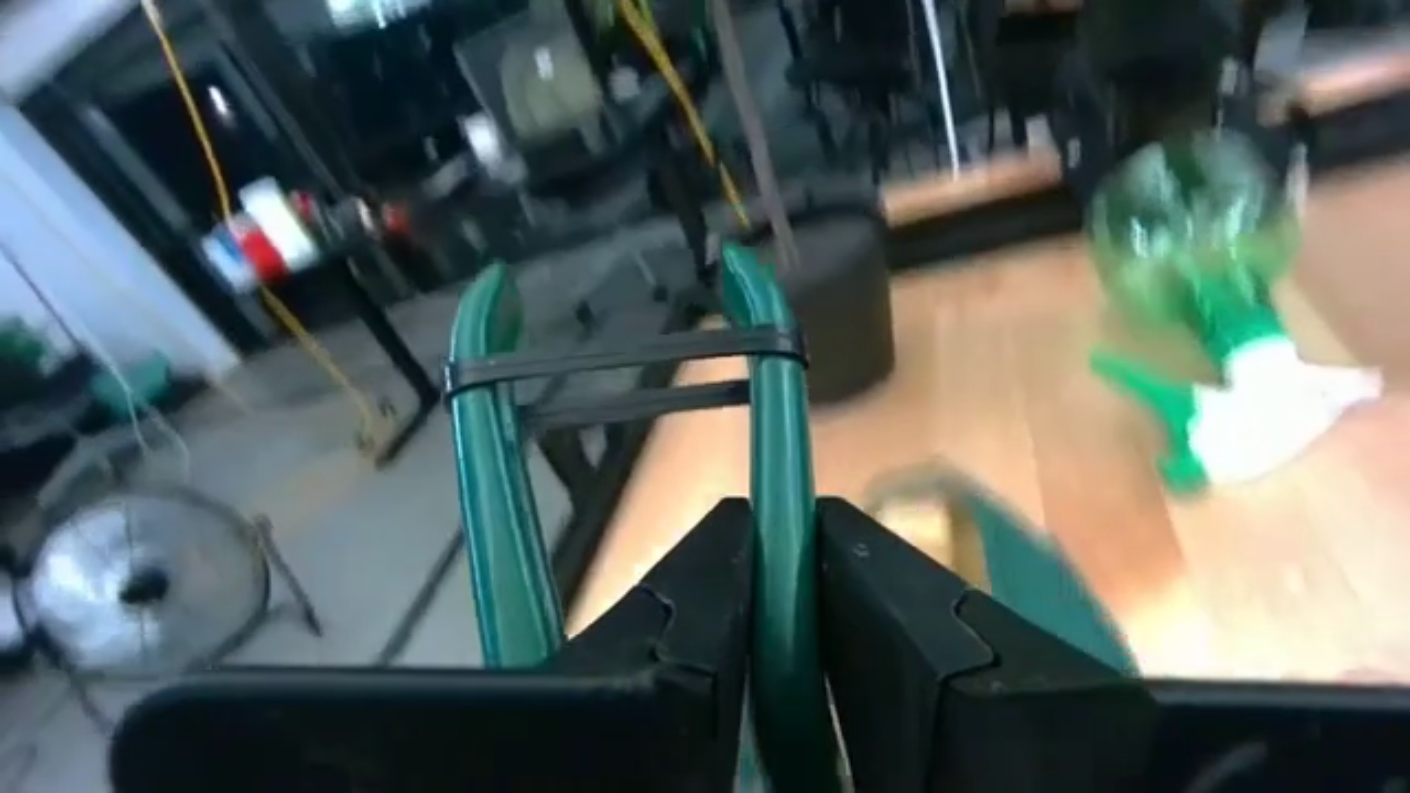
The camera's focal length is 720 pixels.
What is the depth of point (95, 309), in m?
3.777
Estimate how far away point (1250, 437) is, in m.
0.296
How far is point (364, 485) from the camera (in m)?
2.515
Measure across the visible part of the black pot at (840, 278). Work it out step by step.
True span: about 12.6 cm
Edges: (828, 206), (843, 400)
Span in the image = sqrt((843 - 828)^2 + (400 - 206)^2) = 195 px
